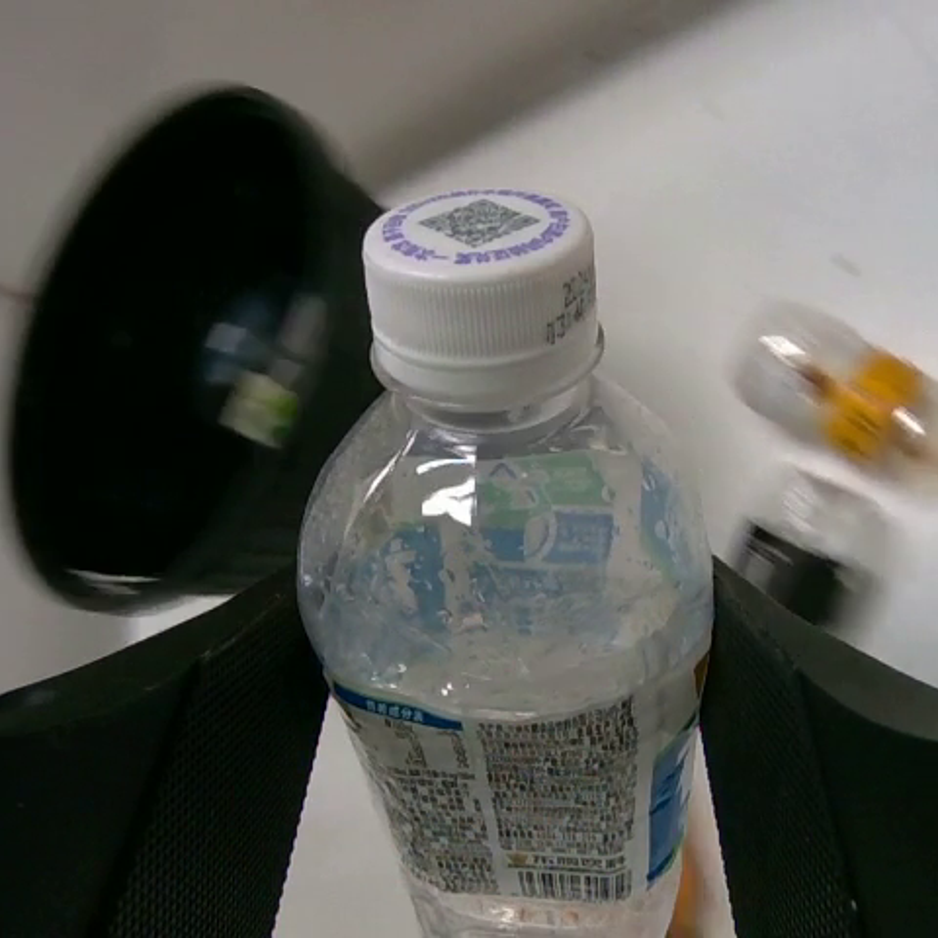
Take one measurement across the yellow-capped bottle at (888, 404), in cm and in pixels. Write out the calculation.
True size ≈ 5.7 cm
Edges: (854, 462), (912, 364)
Size in pixels = √((912 - 854)² + (462 - 364)²) = 114 px
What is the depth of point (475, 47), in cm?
55.8
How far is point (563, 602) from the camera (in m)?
0.106
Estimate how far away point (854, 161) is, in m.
0.468
